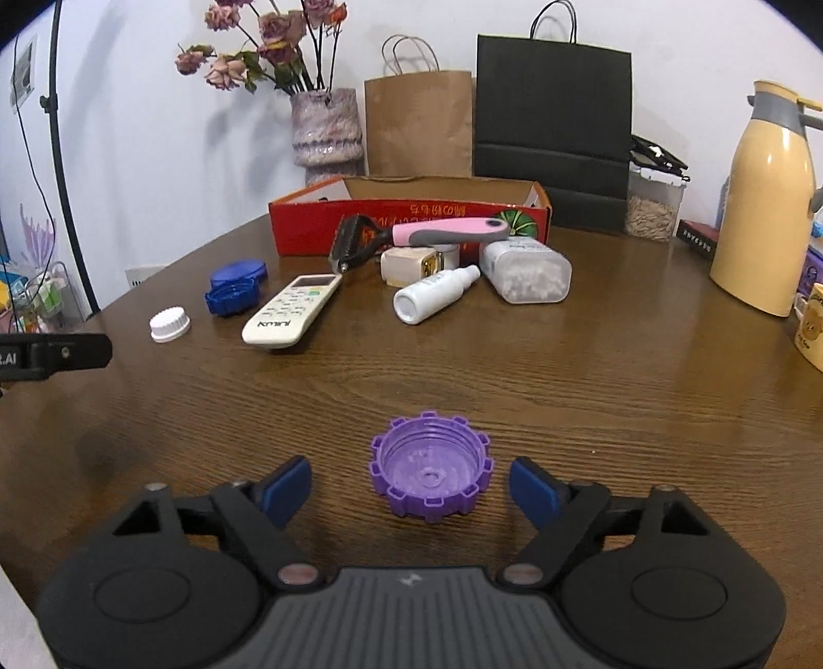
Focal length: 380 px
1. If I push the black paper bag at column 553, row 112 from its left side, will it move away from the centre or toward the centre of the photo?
Away from the centre
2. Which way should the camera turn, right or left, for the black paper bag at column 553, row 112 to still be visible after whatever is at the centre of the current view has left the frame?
Right
